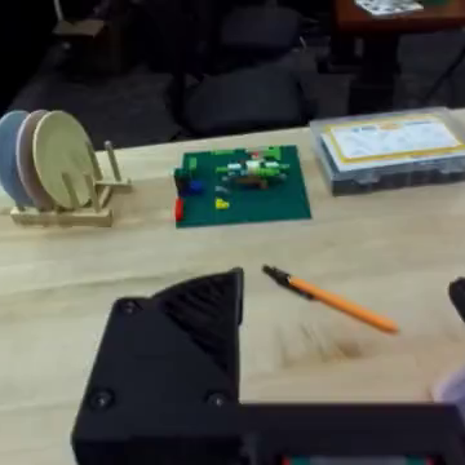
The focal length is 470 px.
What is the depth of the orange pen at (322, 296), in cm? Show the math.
Real span ~ 13.6 cm
Edges: (263, 270), (396, 329)
Apparent span = sqrt((396 - 263)**2 + (329 - 270)**2) = 145 px
Distance from the camera = focal length * real span / apparent span = 470 * 13.6 / 145 = 44.1 cm
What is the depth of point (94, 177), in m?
0.574
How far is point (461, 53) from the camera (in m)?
2.213
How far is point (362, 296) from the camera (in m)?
0.442
